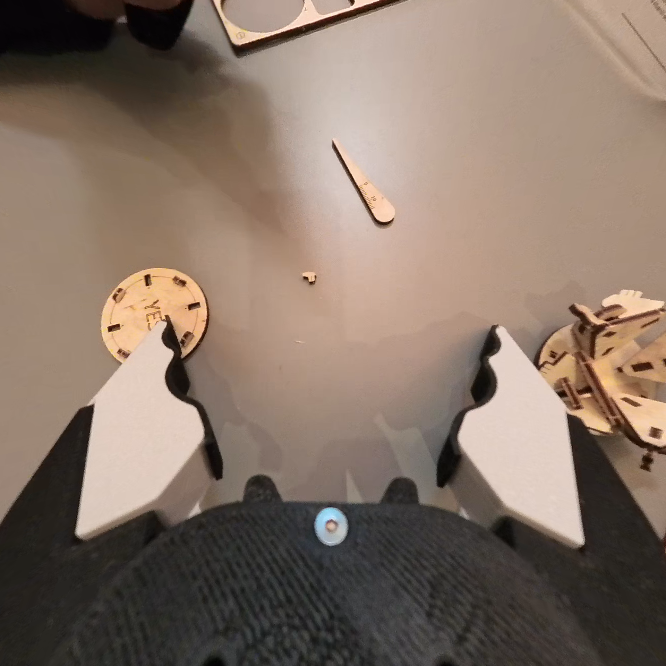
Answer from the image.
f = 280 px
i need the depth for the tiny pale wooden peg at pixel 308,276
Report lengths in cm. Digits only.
15
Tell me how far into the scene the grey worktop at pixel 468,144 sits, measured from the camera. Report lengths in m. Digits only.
0.16
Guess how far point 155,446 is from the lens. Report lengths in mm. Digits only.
67
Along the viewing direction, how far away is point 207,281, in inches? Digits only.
6
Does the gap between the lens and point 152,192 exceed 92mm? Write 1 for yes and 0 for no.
1
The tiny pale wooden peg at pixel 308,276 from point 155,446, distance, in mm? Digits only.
101
